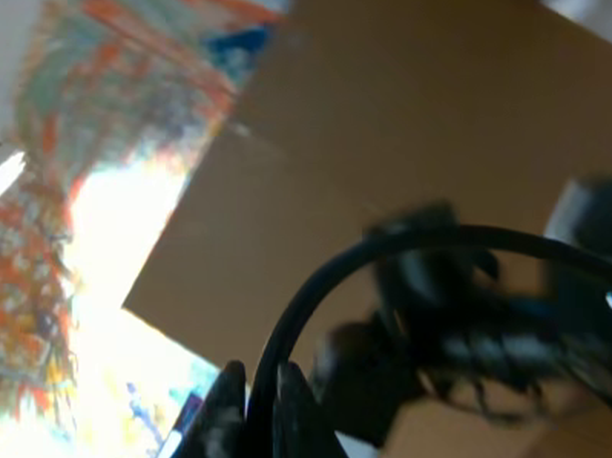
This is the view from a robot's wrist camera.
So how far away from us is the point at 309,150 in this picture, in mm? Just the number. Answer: 890
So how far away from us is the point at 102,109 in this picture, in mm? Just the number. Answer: 2359
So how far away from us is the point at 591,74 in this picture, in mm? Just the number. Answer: 837
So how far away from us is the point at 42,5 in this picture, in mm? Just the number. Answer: 2287
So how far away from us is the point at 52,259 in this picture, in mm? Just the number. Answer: 2468
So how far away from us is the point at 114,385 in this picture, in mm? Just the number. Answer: 2556
